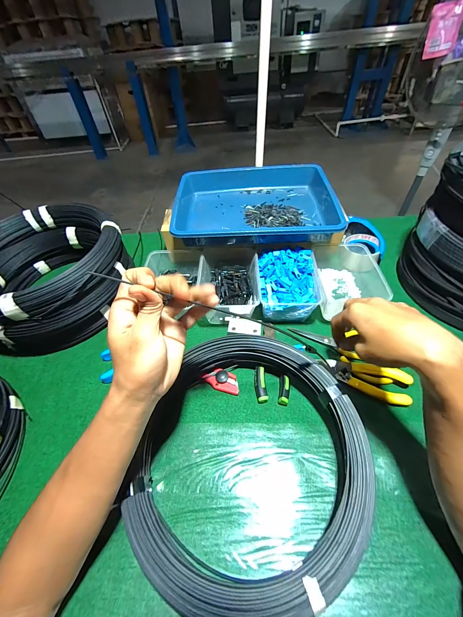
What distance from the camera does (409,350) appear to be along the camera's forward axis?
0.768 feet

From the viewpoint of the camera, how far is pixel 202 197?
657 millimetres

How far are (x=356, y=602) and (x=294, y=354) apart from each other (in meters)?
0.262

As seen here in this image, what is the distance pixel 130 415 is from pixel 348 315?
0.258 metres

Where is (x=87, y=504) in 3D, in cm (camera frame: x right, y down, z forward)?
(-13.4, 18.2, 23.2)

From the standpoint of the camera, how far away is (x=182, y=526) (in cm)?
30.6

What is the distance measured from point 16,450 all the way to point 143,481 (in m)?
0.225

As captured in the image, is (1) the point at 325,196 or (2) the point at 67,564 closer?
(2) the point at 67,564

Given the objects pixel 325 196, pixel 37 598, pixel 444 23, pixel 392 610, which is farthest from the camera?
pixel 444 23

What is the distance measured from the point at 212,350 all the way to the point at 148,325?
0.186 metres

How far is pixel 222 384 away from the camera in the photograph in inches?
16.26

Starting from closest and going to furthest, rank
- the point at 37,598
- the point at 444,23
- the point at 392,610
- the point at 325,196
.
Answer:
the point at 37,598 < the point at 392,610 < the point at 325,196 < the point at 444,23

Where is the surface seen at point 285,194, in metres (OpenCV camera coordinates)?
(0.138, -0.291, 0.636)

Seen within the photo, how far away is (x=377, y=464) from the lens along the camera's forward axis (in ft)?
1.081

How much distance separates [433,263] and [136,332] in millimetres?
521

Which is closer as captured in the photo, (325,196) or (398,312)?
(398,312)

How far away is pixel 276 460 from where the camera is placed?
343 millimetres

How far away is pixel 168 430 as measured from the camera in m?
0.378

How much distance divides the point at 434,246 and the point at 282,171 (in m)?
0.392

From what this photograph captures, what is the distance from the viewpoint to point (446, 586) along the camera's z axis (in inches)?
10.04

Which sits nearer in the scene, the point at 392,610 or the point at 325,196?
the point at 392,610

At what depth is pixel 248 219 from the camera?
22.41 inches

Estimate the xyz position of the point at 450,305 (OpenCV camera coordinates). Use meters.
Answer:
(0.400, -0.005, 0.454)
